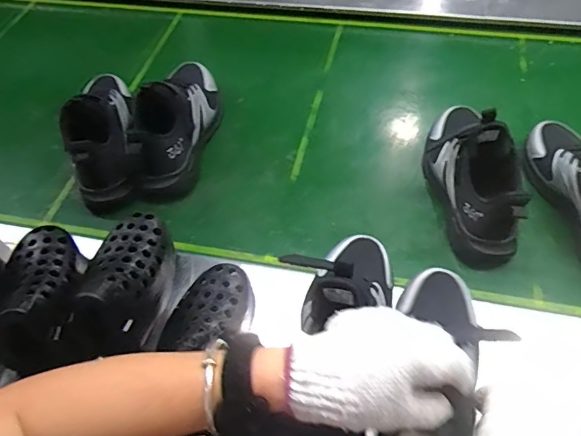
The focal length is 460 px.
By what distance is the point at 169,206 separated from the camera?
650mm

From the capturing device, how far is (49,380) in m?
0.329

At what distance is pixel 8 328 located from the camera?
448 mm

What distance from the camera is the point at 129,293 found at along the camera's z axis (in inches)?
18.09

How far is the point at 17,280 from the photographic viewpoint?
48.8 cm

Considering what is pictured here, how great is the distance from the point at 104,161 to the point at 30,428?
1.217 feet

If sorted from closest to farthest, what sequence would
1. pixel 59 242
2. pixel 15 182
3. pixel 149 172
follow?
pixel 59 242
pixel 149 172
pixel 15 182

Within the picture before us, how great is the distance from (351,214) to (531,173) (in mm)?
255

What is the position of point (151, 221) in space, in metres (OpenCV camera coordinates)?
(-0.157, 0.003, 0.528)

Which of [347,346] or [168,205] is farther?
[168,205]

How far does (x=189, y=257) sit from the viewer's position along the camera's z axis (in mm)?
579

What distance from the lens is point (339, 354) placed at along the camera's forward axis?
34.7cm

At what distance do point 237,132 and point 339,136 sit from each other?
15.9 cm

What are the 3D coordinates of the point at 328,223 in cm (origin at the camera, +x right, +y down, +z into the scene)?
(5.2, 0.7, 62.6)

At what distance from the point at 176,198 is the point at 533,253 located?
18.91 inches

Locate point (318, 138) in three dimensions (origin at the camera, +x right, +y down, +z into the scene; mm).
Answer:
(44, -124, 715)

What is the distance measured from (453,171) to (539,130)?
0.160 metres

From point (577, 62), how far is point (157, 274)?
0.754 meters

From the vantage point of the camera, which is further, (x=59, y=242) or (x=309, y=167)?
(x=309, y=167)

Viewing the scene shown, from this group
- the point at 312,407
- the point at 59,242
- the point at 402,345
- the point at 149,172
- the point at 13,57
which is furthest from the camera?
the point at 13,57

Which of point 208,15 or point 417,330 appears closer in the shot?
point 417,330

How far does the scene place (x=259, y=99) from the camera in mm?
761

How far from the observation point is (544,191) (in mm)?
609
